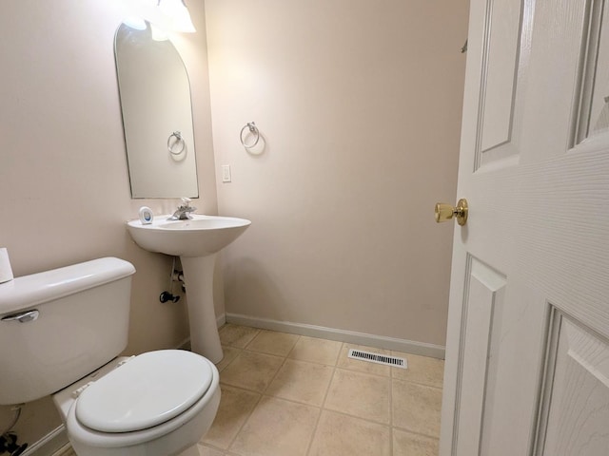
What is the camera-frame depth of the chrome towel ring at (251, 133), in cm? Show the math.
Opposite edges: (250, 121), (249, 149)
Actual span across the line of sight ≈ 17.8 cm
Apparent span = √((250 − 249)² + (149 − 121)²) = 28 px
Focal length ≈ 250 px
Depth = focal length × actual span ÷ apparent span = 250 × 17.8 ÷ 28 = 158.9 cm
